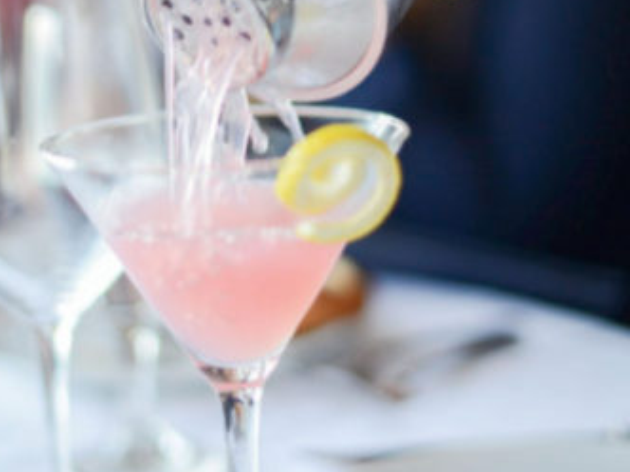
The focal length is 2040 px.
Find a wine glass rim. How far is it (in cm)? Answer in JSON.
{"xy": [260, 110], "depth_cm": 67.5}
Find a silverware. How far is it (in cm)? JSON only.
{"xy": [431, 363], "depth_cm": 82.4}
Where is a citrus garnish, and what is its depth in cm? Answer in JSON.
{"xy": [338, 182], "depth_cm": 60.1}
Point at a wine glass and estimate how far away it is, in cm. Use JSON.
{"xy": [25, 215], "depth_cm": 69.8}
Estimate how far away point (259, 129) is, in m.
0.670
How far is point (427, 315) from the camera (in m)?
0.892
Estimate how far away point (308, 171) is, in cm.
59.2
